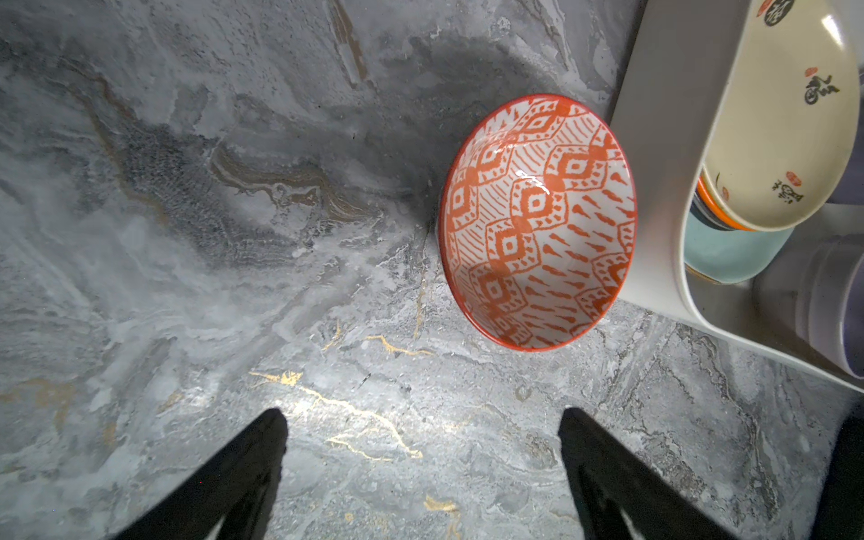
**Question:** The teal plate at (727,255) is the target. Which way does the red-patterned bowl at (538,199) have to move in the image to reach it, right or left?
A) left
B) right
**Answer:** B

**Question:** Determine whether a 340 millimetres forward translation of the gripper moves the fingertips beyond the point level with the teal plate at (727,255).
A) Yes
B) No
**Answer:** A

